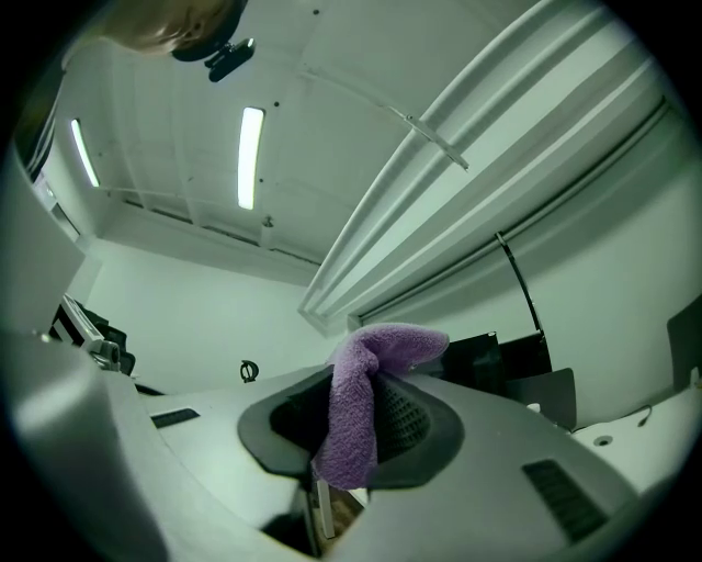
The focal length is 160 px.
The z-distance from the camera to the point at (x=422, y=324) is 1.321 meters.
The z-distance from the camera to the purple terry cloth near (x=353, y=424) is 0.077 meters.
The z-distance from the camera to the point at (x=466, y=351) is 0.584 meters.
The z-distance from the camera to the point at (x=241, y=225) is 2.806 meters.
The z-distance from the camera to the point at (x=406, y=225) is 1.216 meters.
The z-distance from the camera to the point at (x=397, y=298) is 1.629 meters.
